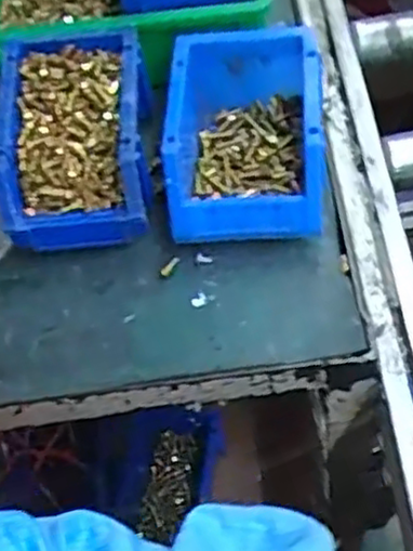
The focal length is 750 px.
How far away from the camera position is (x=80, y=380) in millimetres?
507

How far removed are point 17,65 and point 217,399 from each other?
29.6cm

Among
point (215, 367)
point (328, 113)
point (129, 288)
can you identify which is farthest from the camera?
point (328, 113)

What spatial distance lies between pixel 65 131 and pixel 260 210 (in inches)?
6.18

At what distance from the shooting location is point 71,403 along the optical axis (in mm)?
507

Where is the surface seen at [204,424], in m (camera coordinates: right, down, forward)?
(-0.002, 0.174, 0.862)

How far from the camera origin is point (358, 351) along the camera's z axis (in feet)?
1.590

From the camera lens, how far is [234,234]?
1.733ft

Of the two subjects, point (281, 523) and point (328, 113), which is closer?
point (281, 523)

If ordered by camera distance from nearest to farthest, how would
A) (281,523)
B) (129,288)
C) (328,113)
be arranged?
(281,523) → (129,288) → (328,113)

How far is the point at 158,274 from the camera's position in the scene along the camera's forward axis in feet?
1.805

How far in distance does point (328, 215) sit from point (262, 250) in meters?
0.056

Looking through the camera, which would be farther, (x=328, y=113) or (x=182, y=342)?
(x=328, y=113)

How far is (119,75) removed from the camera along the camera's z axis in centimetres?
58.2

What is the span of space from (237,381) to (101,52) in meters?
0.272

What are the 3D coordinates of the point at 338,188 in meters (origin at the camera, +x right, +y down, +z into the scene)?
(0.104, -0.068, 0.588)

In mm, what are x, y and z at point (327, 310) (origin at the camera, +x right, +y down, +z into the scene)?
(82, 23, 502)

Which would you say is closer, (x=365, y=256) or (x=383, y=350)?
(x=383, y=350)

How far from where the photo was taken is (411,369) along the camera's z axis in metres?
0.513

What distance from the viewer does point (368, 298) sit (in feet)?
1.737

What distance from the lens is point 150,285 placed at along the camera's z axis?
0.548 metres

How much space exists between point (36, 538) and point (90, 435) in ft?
1.666
